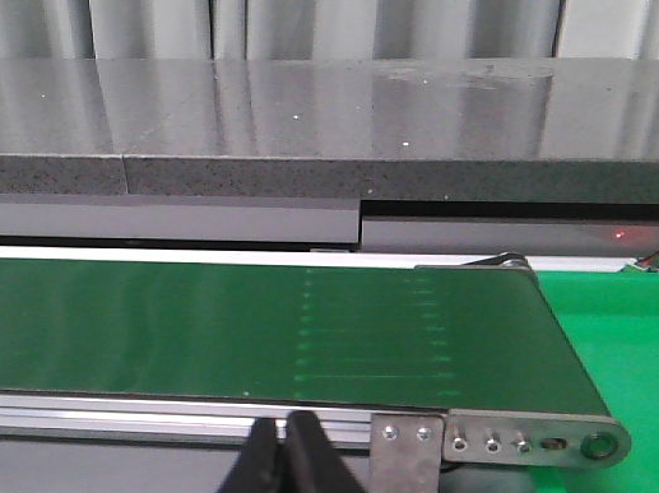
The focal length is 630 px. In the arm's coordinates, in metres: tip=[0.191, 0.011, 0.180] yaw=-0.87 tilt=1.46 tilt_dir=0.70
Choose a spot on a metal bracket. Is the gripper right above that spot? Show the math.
Metal bracket: at (409, 465)
Going straight down, the gripper lands: below the image
Offset right in the image: about 0.059 m
Offset up in the image: about 0.144 m
Image right, in the arm's axes = (cos(yaw), sin(yaw)) = (cos(-0.87), sin(-0.87)) = (0.645, -0.764)
Image up, in the arm's axes = (-sin(yaw), cos(yaw)) = (0.764, 0.645)
Move = offset right * image right + offset up * image up = 0.059 * (0.645, -0.764) + 0.144 * (0.764, 0.645) = (0.148, 0.048) m
Goal = tip + move = (0.191, 0.011) + (0.148, 0.048) = (0.339, 0.059) m
Distance to move = sqrt(0.148^2 + 0.048^2) = 0.156 m
Lined up (within 0.02 m)? 0.156 >= 0.02, so no
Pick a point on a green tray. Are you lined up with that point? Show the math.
Green tray: at (627, 384)
Going straight down, the gripper lands: below the image
Offset right in the image: about 0.224 m
Offset up in the image: about 0.253 m
Image right, in the arm's axes = (cos(yaw), sin(yaw)) = (cos(-0.87), sin(-0.87)) = (0.645, -0.764)
Image up, in the arm's axes = (-sin(yaw), cos(yaw)) = (0.764, 0.645)
Move = offset right * image right + offset up * image up = 0.224 * (0.645, -0.764) + 0.253 * (0.764, 0.645) = (0.338, -0.008) m
Goal = tip + move = (0.191, 0.011) + (0.338, -0.008) = (0.529, 0.003) m
Distance to move = sqrt(0.338^2 + (-0.008)^2) = 0.338 m
Lined up (within 0.02 m)? 0.338 >= 0.02, so no
